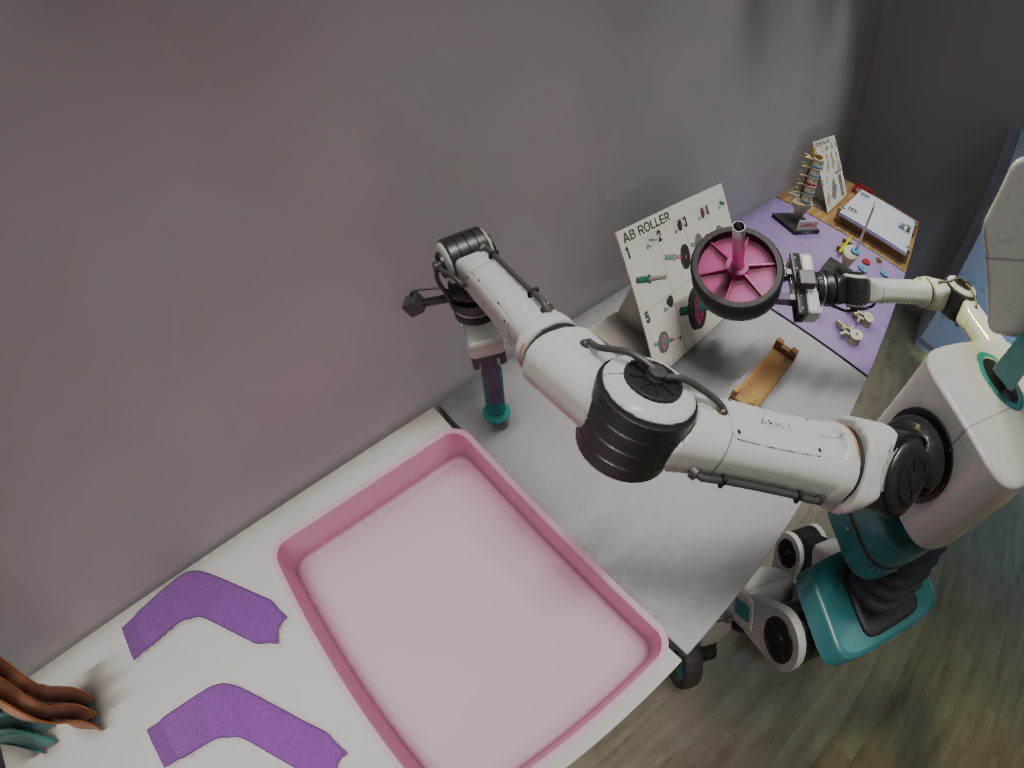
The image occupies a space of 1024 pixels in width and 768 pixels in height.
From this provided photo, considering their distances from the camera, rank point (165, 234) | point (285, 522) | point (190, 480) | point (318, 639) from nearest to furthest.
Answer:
point (165, 234) → point (318, 639) → point (190, 480) → point (285, 522)

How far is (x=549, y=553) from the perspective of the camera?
2.055 feet

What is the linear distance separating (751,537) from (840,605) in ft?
0.75

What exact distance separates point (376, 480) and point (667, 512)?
0.47 m

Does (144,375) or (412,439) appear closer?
(144,375)

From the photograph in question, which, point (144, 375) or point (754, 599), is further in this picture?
point (754, 599)

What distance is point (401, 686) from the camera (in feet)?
1.63

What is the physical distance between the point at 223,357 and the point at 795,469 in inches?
25.43

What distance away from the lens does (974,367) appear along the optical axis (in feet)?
1.07

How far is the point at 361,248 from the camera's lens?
534 mm

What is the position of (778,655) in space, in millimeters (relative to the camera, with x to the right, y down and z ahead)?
(494, 503, 593)

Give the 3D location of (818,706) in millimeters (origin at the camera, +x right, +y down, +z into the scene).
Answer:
(1032, 1086, 920)

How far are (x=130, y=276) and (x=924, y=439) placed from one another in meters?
0.88

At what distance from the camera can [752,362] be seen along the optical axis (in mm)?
865

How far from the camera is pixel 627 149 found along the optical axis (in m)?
0.75

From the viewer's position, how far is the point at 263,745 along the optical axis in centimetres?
41.1

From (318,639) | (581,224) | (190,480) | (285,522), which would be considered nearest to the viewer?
(318,639)

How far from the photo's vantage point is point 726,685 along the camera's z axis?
1.04 metres

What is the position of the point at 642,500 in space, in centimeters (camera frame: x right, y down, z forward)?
(21.5, 19.2, 67.9)

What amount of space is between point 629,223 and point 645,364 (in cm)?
69.6

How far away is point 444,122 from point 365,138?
0.367 feet

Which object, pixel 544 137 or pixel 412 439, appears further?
pixel 412 439

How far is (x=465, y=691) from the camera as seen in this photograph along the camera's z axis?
49.3 centimetres
